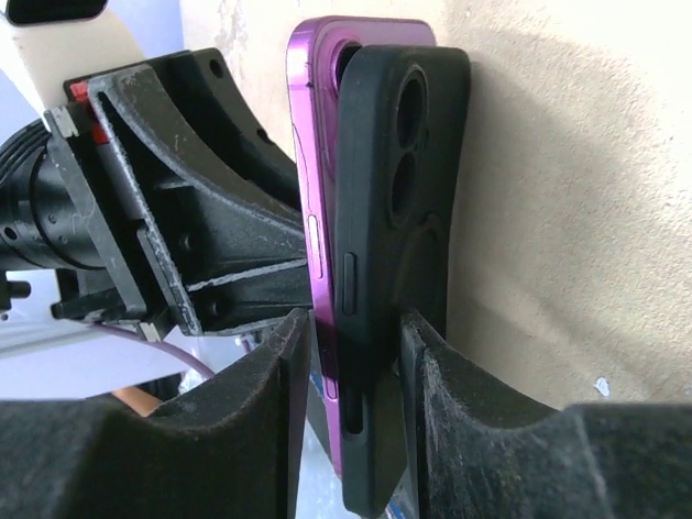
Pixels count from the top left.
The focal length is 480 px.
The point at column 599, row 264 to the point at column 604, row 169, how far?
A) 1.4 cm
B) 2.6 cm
B
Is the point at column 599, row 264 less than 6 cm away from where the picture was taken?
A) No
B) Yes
A
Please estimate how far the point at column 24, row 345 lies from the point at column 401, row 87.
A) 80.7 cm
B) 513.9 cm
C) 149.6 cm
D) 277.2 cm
A
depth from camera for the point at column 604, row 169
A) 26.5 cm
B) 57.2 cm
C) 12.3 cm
C
